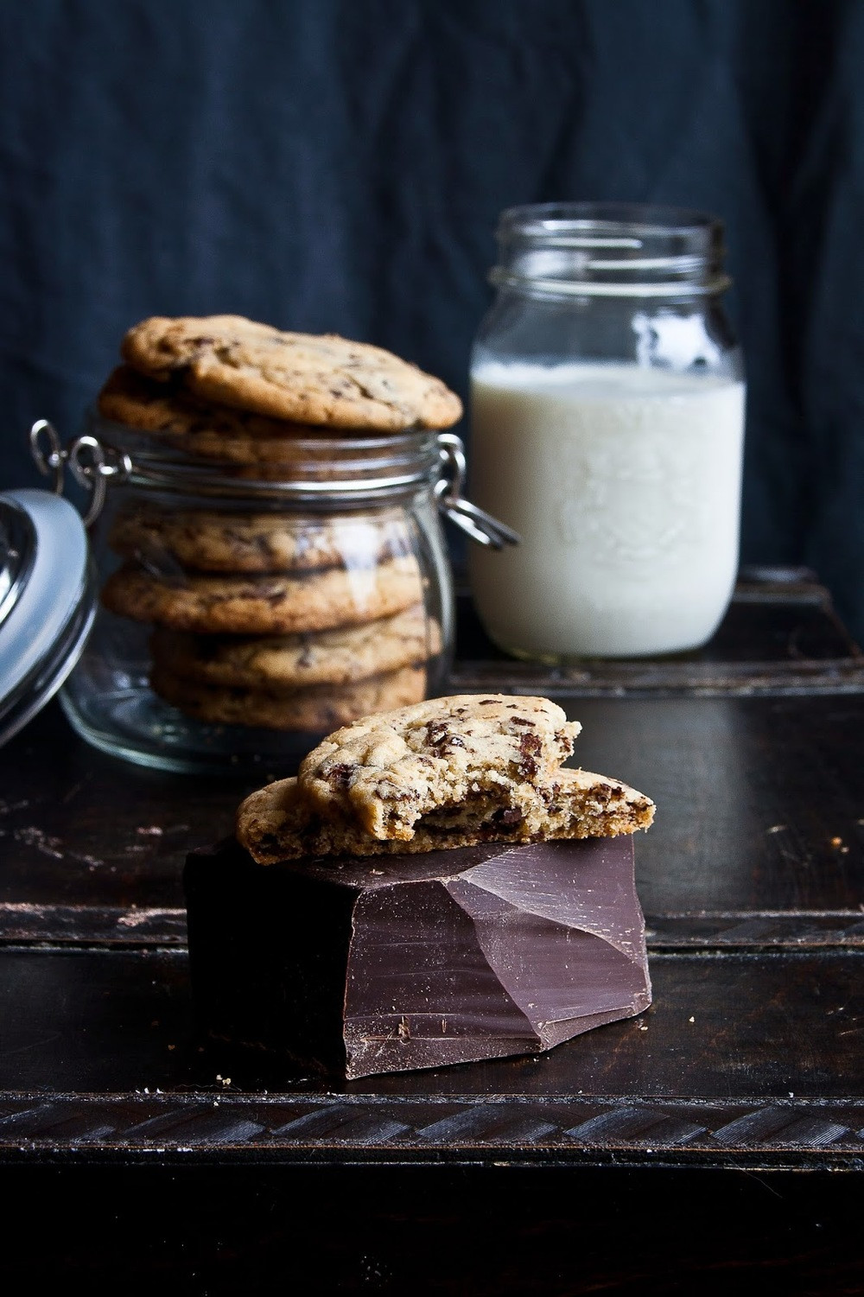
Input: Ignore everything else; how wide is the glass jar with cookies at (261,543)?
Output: 11.0 cm
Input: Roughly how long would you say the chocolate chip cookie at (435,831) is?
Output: 8.6 cm
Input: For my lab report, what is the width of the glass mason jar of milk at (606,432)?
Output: 8.0 cm
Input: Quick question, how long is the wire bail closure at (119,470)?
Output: 13.2 cm
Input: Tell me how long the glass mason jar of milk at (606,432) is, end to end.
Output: 13.4 cm
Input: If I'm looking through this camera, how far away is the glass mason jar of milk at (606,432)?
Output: 71.4 cm
